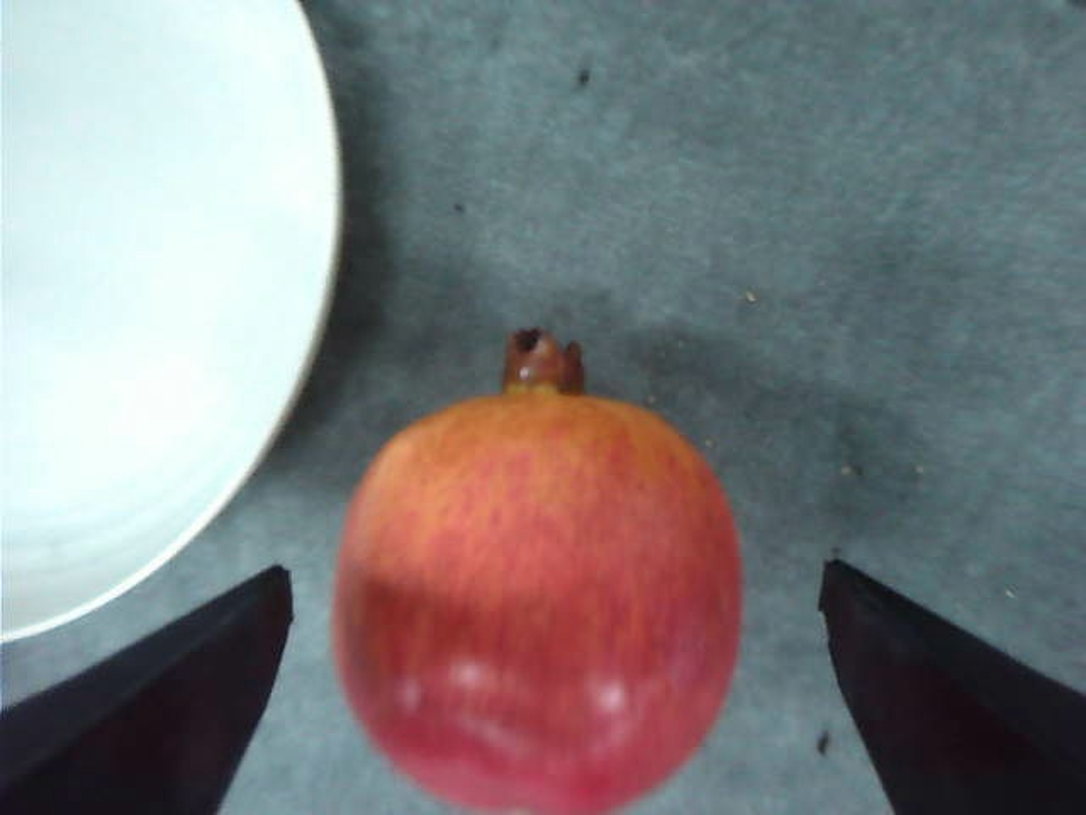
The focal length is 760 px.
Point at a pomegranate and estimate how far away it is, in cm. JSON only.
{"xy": [537, 601], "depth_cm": 11.4}
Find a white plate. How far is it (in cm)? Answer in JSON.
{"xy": [172, 162], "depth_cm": 19.7}
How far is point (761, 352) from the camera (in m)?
0.181
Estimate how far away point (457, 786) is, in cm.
11.8
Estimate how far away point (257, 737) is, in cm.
10.0
